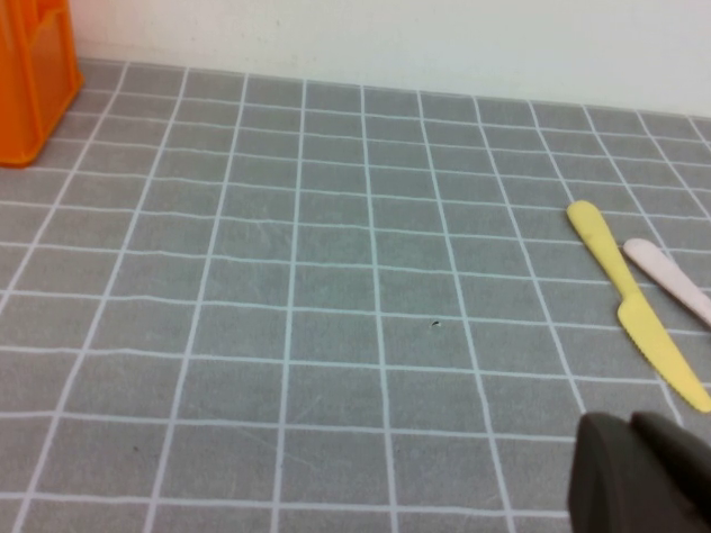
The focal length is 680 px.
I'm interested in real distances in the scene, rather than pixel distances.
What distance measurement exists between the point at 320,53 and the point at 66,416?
0.364 meters

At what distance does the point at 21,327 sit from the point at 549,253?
30.9 centimetres

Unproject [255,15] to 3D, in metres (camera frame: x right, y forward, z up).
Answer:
(-0.077, 0.539, 0.196)

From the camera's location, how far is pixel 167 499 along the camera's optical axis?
0.929 ft

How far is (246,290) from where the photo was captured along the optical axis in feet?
1.250

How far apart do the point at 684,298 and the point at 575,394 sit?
0.361ft

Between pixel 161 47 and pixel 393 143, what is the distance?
0.670ft

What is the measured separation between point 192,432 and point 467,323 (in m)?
0.162

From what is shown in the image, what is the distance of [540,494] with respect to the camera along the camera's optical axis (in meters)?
0.310

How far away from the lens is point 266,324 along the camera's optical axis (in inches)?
14.32

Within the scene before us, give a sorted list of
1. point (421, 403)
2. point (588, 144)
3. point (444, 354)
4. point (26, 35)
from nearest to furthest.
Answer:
point (421, 403)
point (444, 354)
point (26, 35)
point (588, 144)

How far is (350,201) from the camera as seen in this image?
457mm

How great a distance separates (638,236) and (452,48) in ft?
0.709

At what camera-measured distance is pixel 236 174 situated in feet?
1.520

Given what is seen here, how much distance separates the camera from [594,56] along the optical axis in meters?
0.564

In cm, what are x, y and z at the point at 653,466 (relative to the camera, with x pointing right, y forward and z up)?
(4.2, 9.6, -2.8)

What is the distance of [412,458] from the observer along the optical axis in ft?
1.028

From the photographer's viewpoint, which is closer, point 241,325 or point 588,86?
point 241,325

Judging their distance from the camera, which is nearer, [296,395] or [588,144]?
[296,395]

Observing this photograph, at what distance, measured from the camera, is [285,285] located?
1.276 feet

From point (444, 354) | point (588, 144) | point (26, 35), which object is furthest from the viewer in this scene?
point (588, 144)

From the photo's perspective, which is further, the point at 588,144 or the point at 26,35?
the point at 588,144

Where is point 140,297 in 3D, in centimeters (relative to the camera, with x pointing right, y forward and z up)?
(-11.6, 36.7, -1.7)
